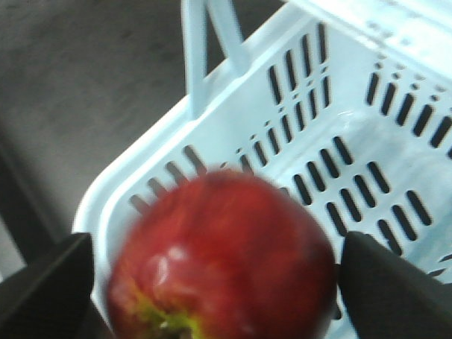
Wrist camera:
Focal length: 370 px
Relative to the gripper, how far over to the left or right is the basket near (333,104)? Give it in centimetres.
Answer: 10.2 cm to the right.
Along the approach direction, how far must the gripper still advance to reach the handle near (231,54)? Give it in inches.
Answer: 5.1 in.
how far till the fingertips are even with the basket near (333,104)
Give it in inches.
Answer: 8.6 in.
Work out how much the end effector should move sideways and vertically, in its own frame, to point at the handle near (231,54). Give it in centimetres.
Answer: 0.9 cm to the right; 5.5 cm up.
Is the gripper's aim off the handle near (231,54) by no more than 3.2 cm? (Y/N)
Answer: N.
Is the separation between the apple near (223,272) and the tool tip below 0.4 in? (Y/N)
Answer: N.
